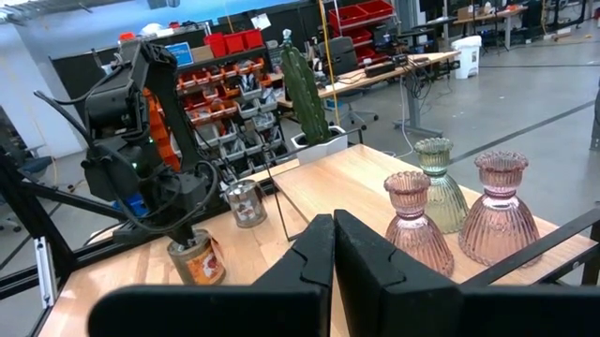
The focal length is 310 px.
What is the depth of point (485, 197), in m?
0.278
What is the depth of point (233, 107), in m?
2.287
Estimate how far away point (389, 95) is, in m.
4.545
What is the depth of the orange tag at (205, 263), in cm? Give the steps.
True size ≈ 6.1 cm
Endpoints: (190, 272), (221, 256)
Apparent size = √((221 − 190)² + (272 − 256)²) = 35 px
Depth = focal length × true size / apparent size = 310 × 6.1 / 35 = 54.0 cm
